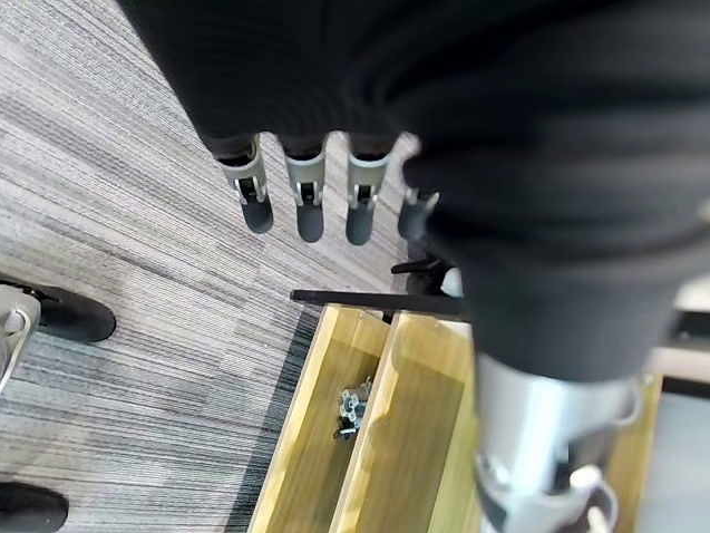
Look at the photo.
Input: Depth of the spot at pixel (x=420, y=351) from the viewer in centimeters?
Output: Roughly 58.6 centimetres from the viewpoint.
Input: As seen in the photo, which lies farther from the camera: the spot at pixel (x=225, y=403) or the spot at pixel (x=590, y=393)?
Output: The more distant is the spot at pixel (x=225, y=403).
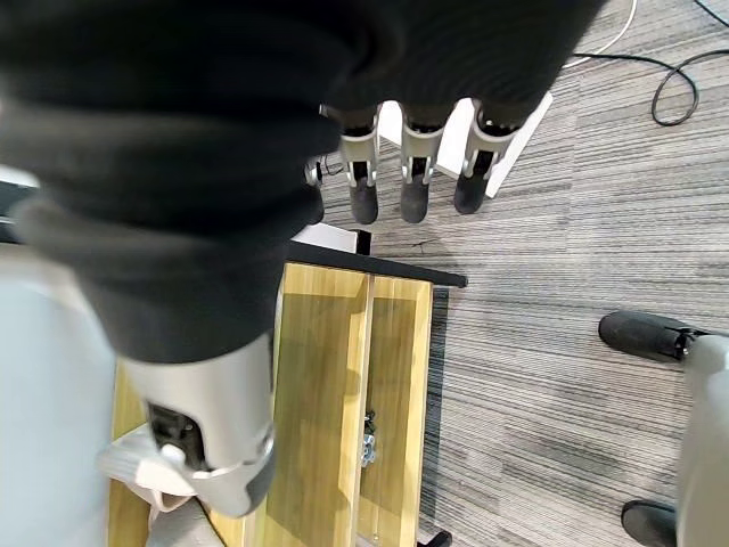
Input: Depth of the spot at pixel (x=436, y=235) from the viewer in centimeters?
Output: Roughly 80.6 centimetres from the viewpoint.
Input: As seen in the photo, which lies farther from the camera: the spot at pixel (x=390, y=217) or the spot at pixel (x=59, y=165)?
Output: The more distant is the spot at pixel (x=390, y=217).
